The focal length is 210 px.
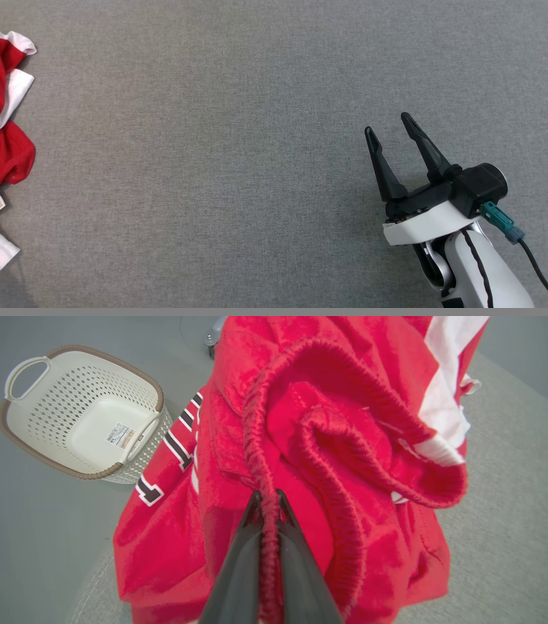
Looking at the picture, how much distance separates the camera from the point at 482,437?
191 millimetres

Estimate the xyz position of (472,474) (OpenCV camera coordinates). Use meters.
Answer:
(0.172, -0.003, 0.175)

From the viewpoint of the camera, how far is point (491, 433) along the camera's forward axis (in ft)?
0.637

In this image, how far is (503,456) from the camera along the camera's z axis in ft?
0.611

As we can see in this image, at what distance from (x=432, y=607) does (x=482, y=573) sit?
5.0cm

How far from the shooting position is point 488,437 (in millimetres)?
192

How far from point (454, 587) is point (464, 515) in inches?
2.25

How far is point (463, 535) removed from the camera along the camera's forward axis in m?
0.156

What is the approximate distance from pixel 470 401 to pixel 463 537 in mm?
145

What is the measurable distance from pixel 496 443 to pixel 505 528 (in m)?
0.084

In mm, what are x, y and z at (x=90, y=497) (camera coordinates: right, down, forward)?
(-478, 52, 530)

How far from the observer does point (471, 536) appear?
0.514 ft

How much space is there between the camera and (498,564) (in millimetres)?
151

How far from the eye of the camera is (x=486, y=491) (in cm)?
17.1

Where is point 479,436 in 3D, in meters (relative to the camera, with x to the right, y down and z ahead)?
(0.196, -0.040, 0.191)

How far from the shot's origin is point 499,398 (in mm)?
218
